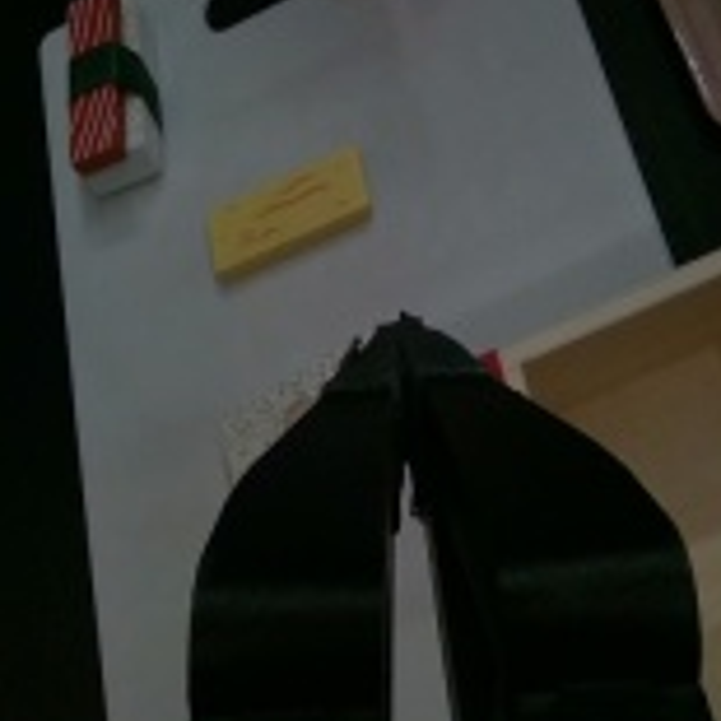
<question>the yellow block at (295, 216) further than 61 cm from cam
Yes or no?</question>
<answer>No</answer>
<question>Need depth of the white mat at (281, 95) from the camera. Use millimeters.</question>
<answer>I'd say 363 mm.</answer>
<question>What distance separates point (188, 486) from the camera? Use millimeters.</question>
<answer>Around 327 mm.</answer>
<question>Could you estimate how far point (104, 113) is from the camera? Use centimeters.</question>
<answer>I'd say 34.0 cm.</answer>
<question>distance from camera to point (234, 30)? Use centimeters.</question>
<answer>Roughly 37.9 cm.</answer>
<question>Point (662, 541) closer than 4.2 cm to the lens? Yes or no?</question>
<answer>No</answer>
